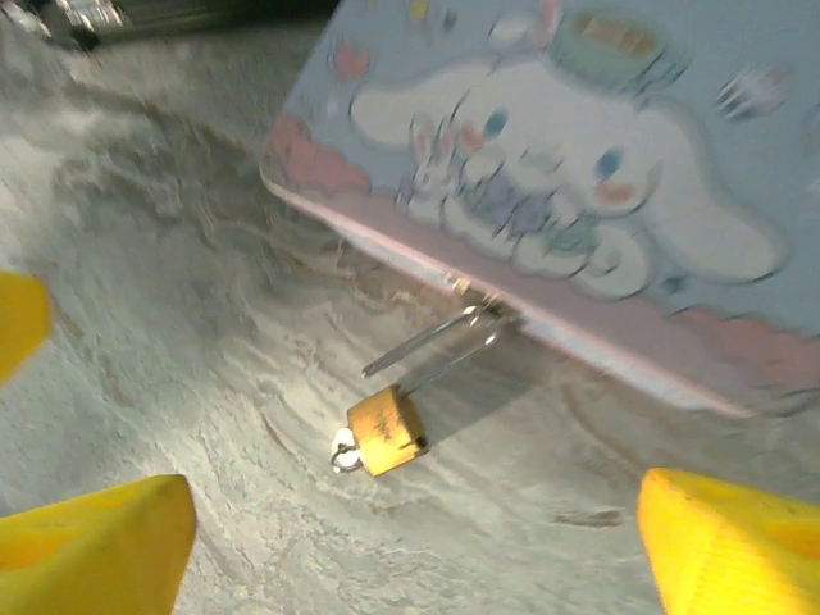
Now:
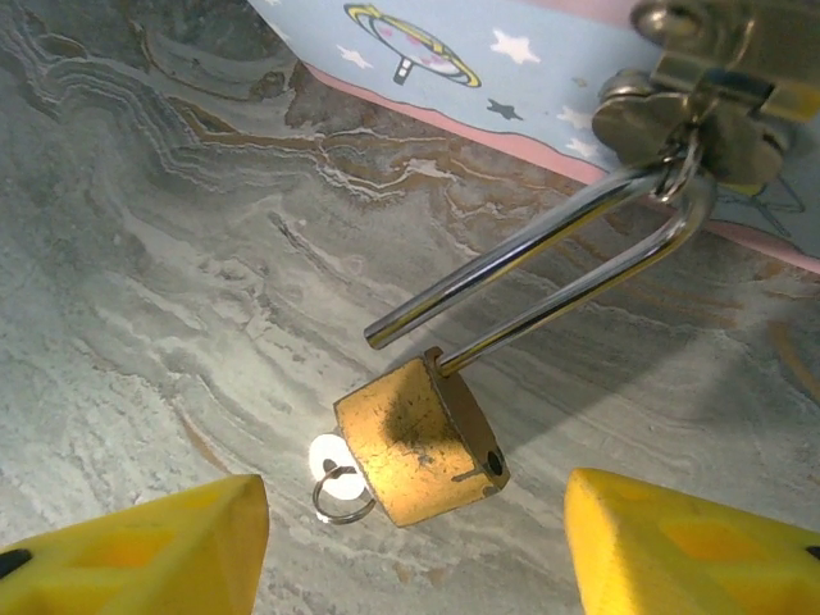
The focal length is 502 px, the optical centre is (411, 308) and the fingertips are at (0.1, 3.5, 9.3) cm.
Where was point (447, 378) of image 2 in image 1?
[402, 398]
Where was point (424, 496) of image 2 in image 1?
[385, 457]
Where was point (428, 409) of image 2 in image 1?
[391, 411]
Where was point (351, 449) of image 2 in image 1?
[353, 434]
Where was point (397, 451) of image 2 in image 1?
[375, 433]
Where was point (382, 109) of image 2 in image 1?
[385, 265]
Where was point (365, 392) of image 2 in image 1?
[362, 404]
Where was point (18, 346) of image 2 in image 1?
[176, 373]
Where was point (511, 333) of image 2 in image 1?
[428, 376]
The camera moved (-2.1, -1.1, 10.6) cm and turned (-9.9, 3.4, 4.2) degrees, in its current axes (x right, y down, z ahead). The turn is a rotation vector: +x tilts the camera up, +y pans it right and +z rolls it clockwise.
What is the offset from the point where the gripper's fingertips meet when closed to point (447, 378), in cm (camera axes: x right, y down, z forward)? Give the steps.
Match in image 1: (402, 398)
Lens distortion: small
Corrected for the turn = (402, 398) rotated by (9.9, -3.4, -4.2) degrees = (376, 312)
Disparity in x = 376 - 447 = -71 px
Pixels from centre = 376 - 411 = -35 px
Depth = (focal length * move right - pixels from centre * move ahead) / disparity = (502 * (-2.1) - (-35) * 10.6) / (-71) = (-1054.2 - (-371)) / (-71) = -683.2 / (-71) = 9.6 cm
Right of the camera = (x - centre x) * depth / focal length = (447 - 411) * 9.6 / 502 = 0.7 cm
Down from the camera = (y - centre y) * depth / focal length = (378 - 308) * 9.6 / 502 = 1.3 cm
From the fingertips = (right, down, depth) - fingertips = (0.7, 1.3, 9.6) - (0.1, 3.5, 9.3) = (0.6, -2.2, 0.3) cm
Is that point where the fingertips would close? no
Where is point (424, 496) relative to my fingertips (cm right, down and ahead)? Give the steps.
Match in image 1: (385, 457)
Lens distortion: small
Corrected for the turn = (385, 457) rotated by (9.9, -3.4, -4.2) degrees = (364, 369)
Disparity in y = 369 - 496 = -127 px
Pixels from centre = 369 - 308 = 61 px
Depth = (focal length * move down - pixels from centre * move ahead) / disparity = (502 * (-1.1) - 61 * 10.6) / (-127) = (-552.2 - 646.6) / (-127) = -1198.8 / (-127) = 9.4 cm
Right of the camera = (x - centre x) * depth / focal length = (424 - 411) * 9.4 / 502 = 0.2 cm
Down from the camera = (y - centre y) * depth / focal length = (496 - 308) * 9.4 / 502 = 3.5 cm
From the fingertips = (right, down, depth) - fingertips = (0.2, 3.5, 9.4) - (0.1, 3.5, 9.3) = (0.1, 0.0, 0.1) cm
Is that point where the fingertips would close? yes
